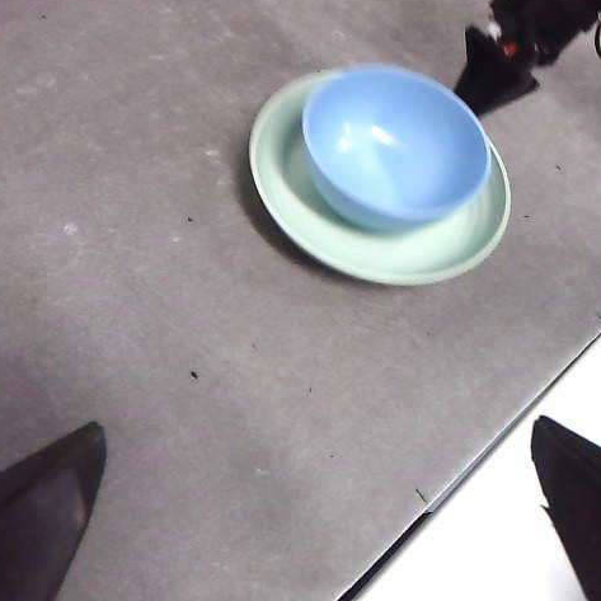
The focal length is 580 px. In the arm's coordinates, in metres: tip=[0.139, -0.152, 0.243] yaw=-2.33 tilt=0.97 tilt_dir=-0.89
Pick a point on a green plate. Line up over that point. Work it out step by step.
Green plate: pixel (408, 256)
Going straight down, the gripper lands at: (243, 591)
Error right in the image ≈ 0.108 m
Error up in the image ≈ 0.231 m
Image right, in the arm's axes = (cos(yaw), sin(yaw)) = (cos(-2.33), sin(-2.33)) = (-0.688, -0.725)
Image up, in the arm's axes = (-sin(yaw), cos(yaw)) = (0.725, -0.688)
Move = error right × image right + error up × image up = 0.108 × (-0.688, -0.725) + 0.231 × (0.725, -0.688) = (0.093, -0.237) m
Goal = tip + move = (0.139, -0.152) + (0.093, -0.237) = (0.232, -0.389) m
Length of the move = √(0.093² + (-0.237)²) = 0.255 m
Already lined up (within 0.02 m)? 0.255 ≥ 0.02, so no
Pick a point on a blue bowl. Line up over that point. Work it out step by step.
Blue bowl: pixel (394, 142)
Going straight down, the gripper lands at: (243, 591)
Error right in the image ≈ 0.097 m
Error up in the image ≈ 0.328 m
Image right, in the arm's axes = (cos(yaw), sin(yaw)) = (cos(-2.33), sin(-2.33)) = (-0.688, -0.725)
Image up, in the arm's axes = (-sin(yaw), cos(yaw)) = (0.725, -0.688)
Move = error right × image right + error up × image up = 0.097 × (-0.688, -0.725) + 0.328 × (0.725, -0.688) = (0.171, -0.296) m
Goal = tip + move = (0.139, -0.152) + (0.171, -0.296) = (0.310, -0.448) m
Length of the move = √(0.171² + (-0.296)²) = 0.342 m
Already lined up (within 0.02 m)? 0.342 ≥ 0.02, so no
